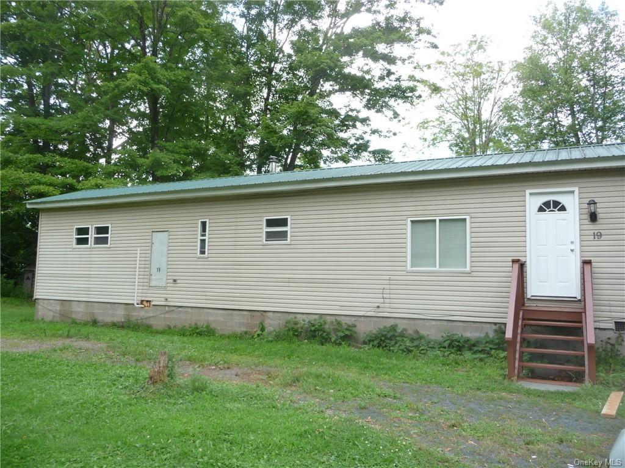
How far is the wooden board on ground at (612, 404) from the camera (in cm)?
505.9
